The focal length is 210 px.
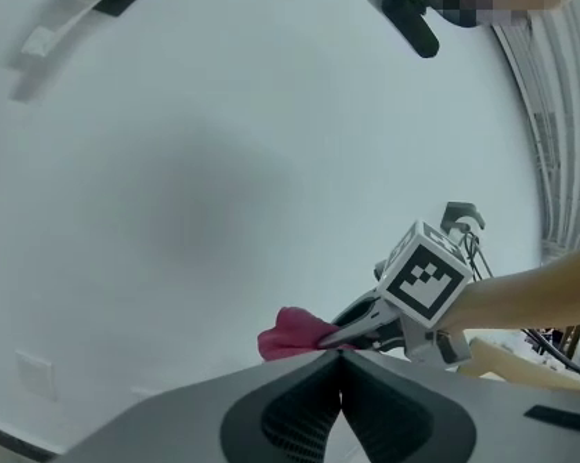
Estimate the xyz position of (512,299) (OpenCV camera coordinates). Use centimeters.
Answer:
(20.1, 6.2, 12.0)

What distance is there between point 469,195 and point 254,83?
85.2 centimetres

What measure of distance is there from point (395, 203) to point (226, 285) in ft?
1.427

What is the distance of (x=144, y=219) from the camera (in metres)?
0.311

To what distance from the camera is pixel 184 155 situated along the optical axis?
32.2cm

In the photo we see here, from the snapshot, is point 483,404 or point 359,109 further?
point 359,109

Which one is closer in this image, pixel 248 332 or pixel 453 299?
pixel 453 299

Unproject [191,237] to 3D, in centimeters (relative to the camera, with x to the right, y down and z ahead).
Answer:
(-16.0, 0.8, 34.0)

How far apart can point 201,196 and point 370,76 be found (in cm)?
46.5

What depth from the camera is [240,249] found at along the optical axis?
37.1 cm

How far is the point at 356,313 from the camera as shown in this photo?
25.2 centimetres

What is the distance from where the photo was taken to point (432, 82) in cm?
50.7

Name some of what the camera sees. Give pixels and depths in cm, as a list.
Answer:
- cloth [296,333]: 25.5 cm

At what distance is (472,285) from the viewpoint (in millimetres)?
152

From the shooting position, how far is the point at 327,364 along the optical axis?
0.286 ft

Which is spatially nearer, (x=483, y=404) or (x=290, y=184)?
(x=483, y=404)

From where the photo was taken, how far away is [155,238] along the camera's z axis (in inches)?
12.58

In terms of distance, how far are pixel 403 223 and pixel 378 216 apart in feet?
0.327
